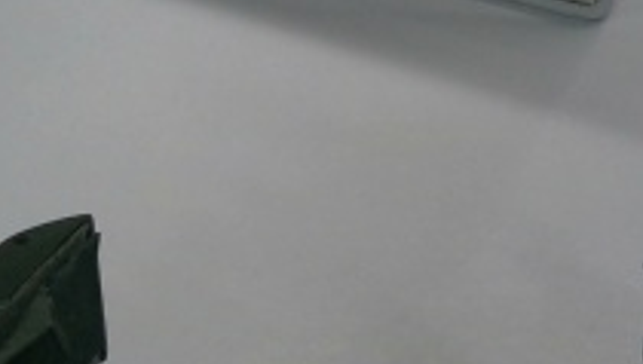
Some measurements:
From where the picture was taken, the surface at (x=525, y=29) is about 219 millimetres away.
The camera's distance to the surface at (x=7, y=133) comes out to 212 millimetres.
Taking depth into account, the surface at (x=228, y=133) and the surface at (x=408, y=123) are 55 millimetres apart.
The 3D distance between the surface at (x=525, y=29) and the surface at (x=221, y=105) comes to 101 millimetres.
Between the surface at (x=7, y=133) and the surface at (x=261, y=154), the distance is 84 millimetres.
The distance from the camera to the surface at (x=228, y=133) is 204 millimetres.
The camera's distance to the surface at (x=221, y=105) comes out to 212 millimetres.
